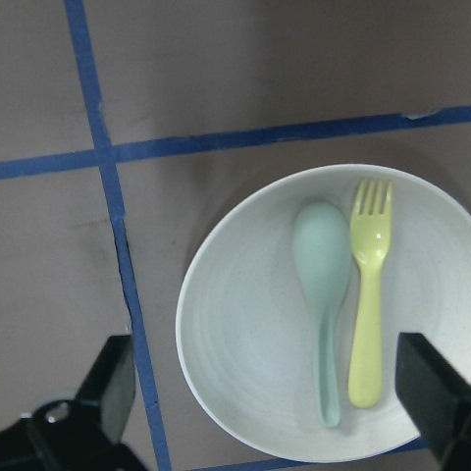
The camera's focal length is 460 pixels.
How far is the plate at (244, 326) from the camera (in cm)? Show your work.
Physical size ≈ 19.2 cm
Edges: (219, 423), (454, 200)
Size in pixels = √((454 − 219)² + (423 − 200)²) = 324 px
Distance from the camera = focal length × physical size ÷ size in pixels = 460 × 19.2 ÷ 324 = 27.3 cm
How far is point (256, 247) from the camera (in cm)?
27.7
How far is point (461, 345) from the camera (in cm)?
29.7
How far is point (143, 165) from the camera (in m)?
0.263
